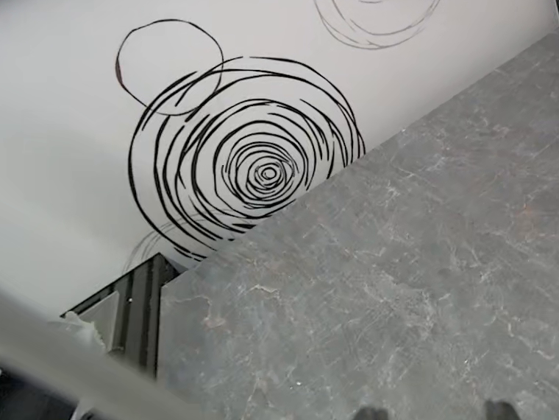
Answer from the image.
When you look at this picture and think about how far things are from the camera, which would you say is nearer, the surface at column 159, row 241 or the surface at column 462, row 185?

the surface at column 462, row 185

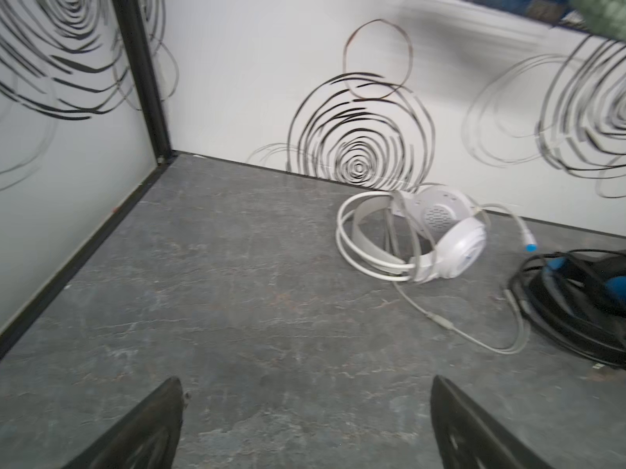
When you look at this picture and think about how far things are from the camera, which would you say is nearer, the surface at column 427, row 40 or the surface at column 61, row 422?

the surface at column 61, row 422

